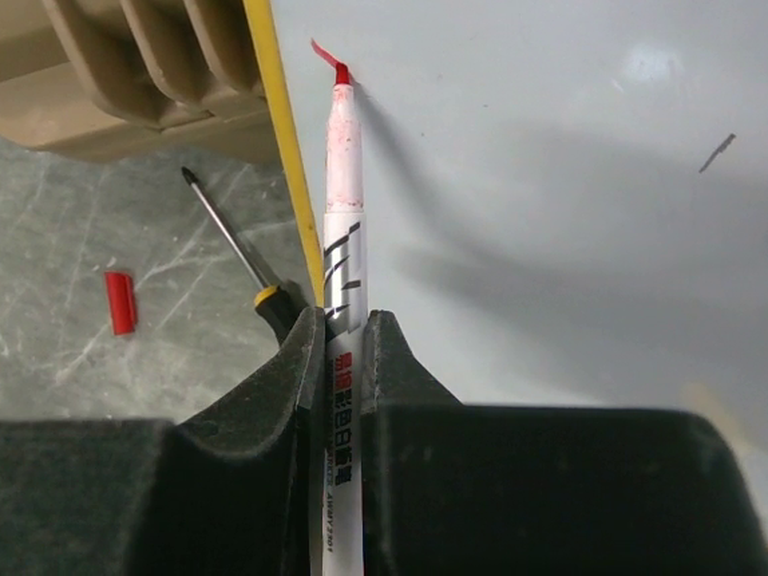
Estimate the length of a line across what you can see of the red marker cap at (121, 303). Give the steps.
True size ≈ 4.2 cm
Opposite edges: (117, 271), (126, 334)
Apparent size = √((126 - 117)² + (334 - 271)²) = 64 px
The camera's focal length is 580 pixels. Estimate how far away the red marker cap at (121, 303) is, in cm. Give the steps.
Distance = focal length × true size / apparent size = 580 × 4.2 / 64 = 38.1 cm
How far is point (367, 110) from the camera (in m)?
0.14
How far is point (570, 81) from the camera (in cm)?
11.5
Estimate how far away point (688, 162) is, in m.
0.12
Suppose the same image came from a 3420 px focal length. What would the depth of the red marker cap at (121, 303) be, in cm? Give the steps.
Distance = focal length × true size / apparent size = 3420 × 4.2 / 64 = 224.4 cm
